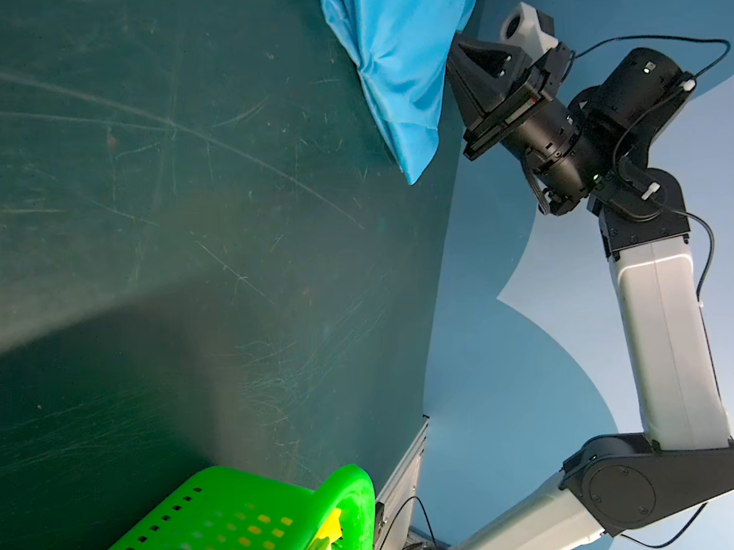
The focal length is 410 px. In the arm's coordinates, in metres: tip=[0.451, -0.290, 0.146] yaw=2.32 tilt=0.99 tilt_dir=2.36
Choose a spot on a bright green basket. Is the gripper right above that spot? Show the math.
Bright green basket: at (237, 513)
Where the gripper would land: (34, 362)
Error right in the picture ~ 0.049 m
Error up in the picture ~ -0.097 m
Picture right, in the arm's axes = (cos(yaw), sin(yaw)) = (cos(2.32), sin(2.32)) = (-0.681, 0.732)
Picture up, in the arm's axes = (-sin(yaw), cos(yaw)) = (-0.732, -0.681)
Move = error right * picture right + error up * picture up = 0.049 * (-0.681, 0.732) + (-0.097) * (-0.732, -0.681) = (0.038, 0.102) m
Goal = tip + move = (0.451, -0.290) + (0.038, 0.102) = (0.489, -0.188) m
Distance to move = sqrt(0.038**2 + 0.102**2) = 0.109 m
Lined up (within 0.02 m)? 0.109 >= 0.02, so no
